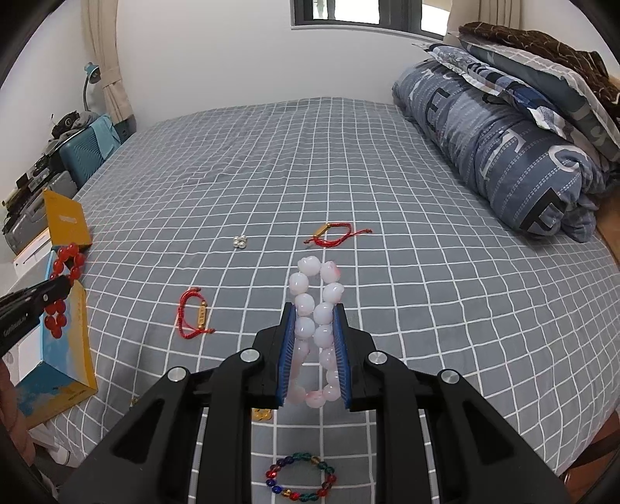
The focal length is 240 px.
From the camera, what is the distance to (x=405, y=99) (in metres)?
0.77

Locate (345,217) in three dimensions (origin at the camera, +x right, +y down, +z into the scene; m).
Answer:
(0.053, -0.066, 0.443)

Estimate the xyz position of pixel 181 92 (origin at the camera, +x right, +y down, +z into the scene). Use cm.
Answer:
(-68.6, -80.7, 86.0)

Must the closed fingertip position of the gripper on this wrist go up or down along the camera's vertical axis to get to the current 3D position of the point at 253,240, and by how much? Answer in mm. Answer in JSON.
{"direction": "up", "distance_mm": 58}

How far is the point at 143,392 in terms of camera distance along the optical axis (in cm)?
20.3

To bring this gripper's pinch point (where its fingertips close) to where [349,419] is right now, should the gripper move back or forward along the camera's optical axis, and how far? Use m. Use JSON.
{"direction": "forward", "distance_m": 0.075}

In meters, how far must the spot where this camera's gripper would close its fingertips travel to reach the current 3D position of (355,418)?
0.16

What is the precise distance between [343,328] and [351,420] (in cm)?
18.4

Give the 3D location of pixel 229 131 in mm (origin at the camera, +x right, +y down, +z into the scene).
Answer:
(-343, -474, 806)

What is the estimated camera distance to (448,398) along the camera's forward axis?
0.168 feet

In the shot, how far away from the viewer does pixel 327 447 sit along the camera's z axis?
0.601 ft

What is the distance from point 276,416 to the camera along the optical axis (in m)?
0.21

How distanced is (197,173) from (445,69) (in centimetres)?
89.6

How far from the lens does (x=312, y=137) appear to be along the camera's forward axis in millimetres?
740

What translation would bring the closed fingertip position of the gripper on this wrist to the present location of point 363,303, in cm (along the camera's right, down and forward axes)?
(6.0, 3.0, 17.5)

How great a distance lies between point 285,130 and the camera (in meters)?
0.78

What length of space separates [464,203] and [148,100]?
1492 mm

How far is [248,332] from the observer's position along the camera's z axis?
0.28 metres

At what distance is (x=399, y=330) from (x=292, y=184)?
1.333ft

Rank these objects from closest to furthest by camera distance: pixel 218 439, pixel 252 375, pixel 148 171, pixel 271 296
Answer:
pixel 218 439, pixel 252 375, pixel 271 296, pixel 148 171

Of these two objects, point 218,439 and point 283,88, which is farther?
point 283,88

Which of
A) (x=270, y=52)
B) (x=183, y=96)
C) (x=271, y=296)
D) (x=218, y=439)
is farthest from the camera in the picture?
(x=183, y=96)

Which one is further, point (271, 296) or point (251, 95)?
point (251, 95)

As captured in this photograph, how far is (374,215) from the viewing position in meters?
0.44

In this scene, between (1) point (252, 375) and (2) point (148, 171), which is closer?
(1) point (252, 375)

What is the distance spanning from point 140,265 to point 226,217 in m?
0.20
